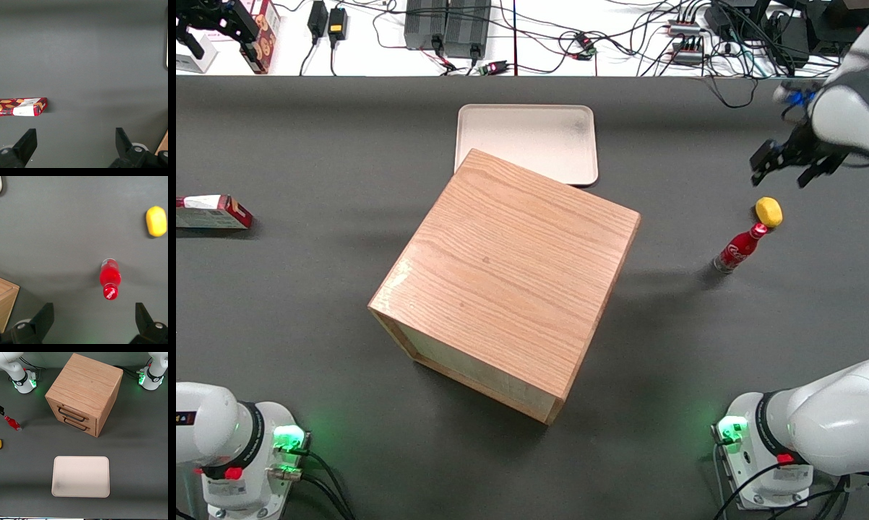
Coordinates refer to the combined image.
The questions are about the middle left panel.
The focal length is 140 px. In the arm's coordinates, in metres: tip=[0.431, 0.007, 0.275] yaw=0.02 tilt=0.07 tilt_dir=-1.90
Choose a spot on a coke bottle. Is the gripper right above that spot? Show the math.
Coke bottle: at (109, 278)
Spot straight below the gripper: (101, 257)
Offset right in the image ≈ 0.023 m
Offset up in the image ≈ -0.019 m
Image right, in the arm's axes = (cos(yaw), sin(yaw)) = (cos(0.02), sin(0.02)) = (1.000, 0.020)
Image up, in the arm's axes = (-sin(yaw), cos(yaw)) = (-0.020, 1.000)
Move = offset right × image right + offset up × image up = 0.023 × (1.000, 0.020) + (-0.019) × (-0.020, 1.000) = (0.023, -0.019) m
New position = tip + move = (0.431, 0.007) + (0.023, -0.019) = (0.454, -0.012) m
Distance to move = √(0.023² + (-0.019)²) = 0.030 m
Lined up (within 0.02 m)? 0.030 ≥ 0.02, so no
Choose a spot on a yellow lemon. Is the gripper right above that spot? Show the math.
Yellow lemon: at (156, 221)
Spot straight below the gripper: (101, 257)
Offset right in the image ≈ 0.151 m
Offset up in the image ≈ 0.103 m
Image right, in the arm's axes = (cos(yaw), sin(yaw)) = (cos(0.02), sin(0.02)) = (1.000, 0.020)
Image up, in the arm's axes = (-sin(yaw), cos(yaw)) = (-0.020, 1.000)
Move = offset right × image right + offset up × image up = 0.151 × (1.000, 0.020) + 0.103 × (-0.020, 1.000) = (0.149, 0.106) m
New position = tip + move = (0.431, 0.007) + (0.149, 0.106) = (0.580, 0.113) m
Distance to move = √(0.149² + 0.106²) = 0.183 m
Lined up (within 0.02 m)? 0.183 ≥ 0.02, so no
